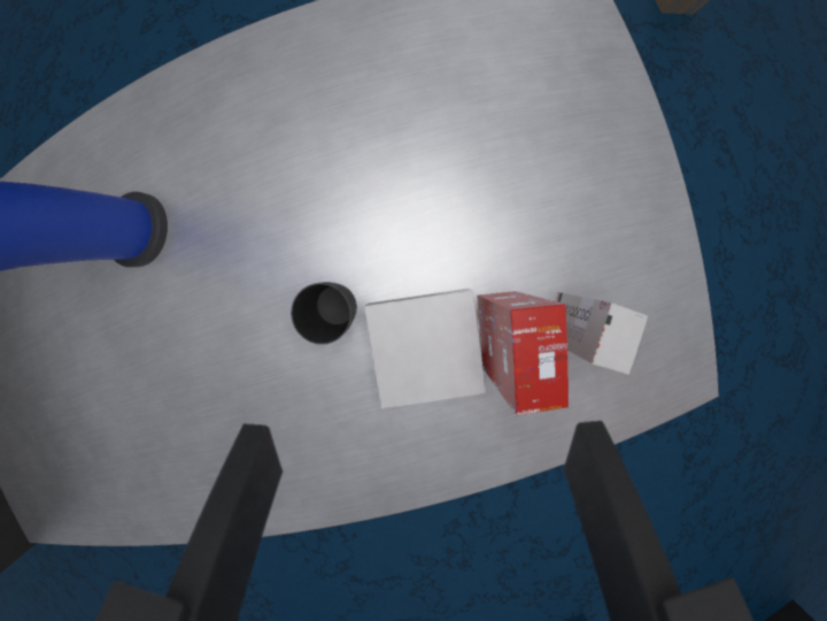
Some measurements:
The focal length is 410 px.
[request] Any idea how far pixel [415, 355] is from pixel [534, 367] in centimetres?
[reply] 13.9
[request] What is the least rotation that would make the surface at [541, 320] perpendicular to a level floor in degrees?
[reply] 90
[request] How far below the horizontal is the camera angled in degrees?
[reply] 84
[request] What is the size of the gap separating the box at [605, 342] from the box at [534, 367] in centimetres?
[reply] 2.9
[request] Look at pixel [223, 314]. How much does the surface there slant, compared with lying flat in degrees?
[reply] 0
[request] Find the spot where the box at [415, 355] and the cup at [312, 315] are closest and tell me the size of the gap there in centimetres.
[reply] 0.7
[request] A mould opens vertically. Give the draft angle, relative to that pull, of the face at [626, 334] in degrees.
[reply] 90
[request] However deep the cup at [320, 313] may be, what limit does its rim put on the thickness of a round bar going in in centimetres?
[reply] 5.1
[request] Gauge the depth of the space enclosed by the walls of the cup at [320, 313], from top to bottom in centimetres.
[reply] 7.9
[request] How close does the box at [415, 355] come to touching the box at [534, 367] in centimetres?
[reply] 0.5
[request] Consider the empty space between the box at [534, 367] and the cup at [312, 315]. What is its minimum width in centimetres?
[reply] 12.0
